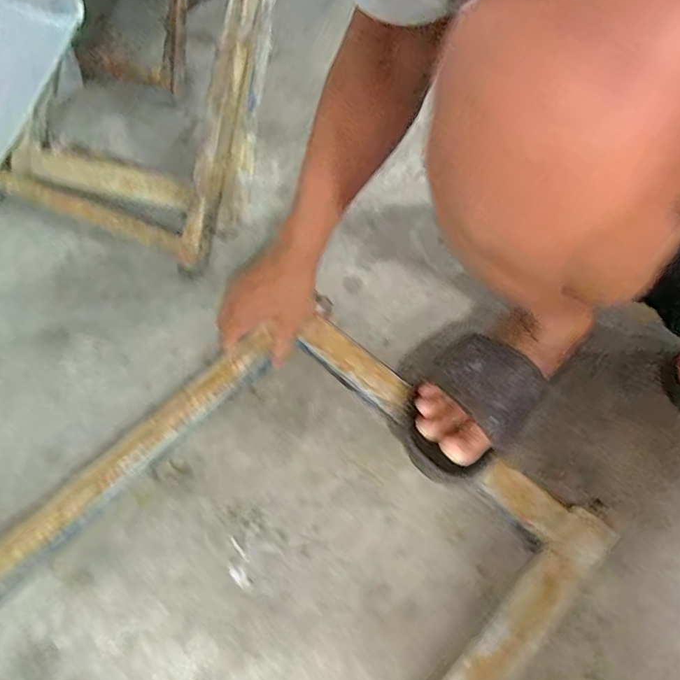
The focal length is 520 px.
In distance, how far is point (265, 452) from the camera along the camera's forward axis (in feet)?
1.766

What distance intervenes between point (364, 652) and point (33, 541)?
313 millimetres

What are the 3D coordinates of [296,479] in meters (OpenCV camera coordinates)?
(-0.042, 0.139, 0.521)

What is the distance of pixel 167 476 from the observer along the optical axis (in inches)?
20.53

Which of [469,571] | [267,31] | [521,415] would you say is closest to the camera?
[469,571]

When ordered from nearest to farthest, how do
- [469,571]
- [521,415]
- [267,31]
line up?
1. [469,571]
2. [521,415]
3. [267,31]

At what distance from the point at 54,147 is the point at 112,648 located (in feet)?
2.334

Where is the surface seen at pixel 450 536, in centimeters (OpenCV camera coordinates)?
(10.2, 18.1, 47.8)

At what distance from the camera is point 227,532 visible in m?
0.503

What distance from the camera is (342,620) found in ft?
1.479

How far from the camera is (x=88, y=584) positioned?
18.87 inches

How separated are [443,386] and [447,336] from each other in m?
0.115

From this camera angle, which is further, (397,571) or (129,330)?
(129,330)

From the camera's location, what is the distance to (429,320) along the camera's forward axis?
0.608m

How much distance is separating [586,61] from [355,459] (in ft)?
1.393

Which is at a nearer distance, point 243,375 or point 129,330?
point 243,375

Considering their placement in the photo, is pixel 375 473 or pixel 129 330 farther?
pixel 129 330

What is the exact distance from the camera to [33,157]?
77.0cm

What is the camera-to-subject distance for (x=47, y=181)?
2.385ft

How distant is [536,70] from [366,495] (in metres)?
0.418

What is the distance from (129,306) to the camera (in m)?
0.652

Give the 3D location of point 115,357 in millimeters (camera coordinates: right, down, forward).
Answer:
(-259, 21, 616)

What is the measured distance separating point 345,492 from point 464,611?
0.478 feet
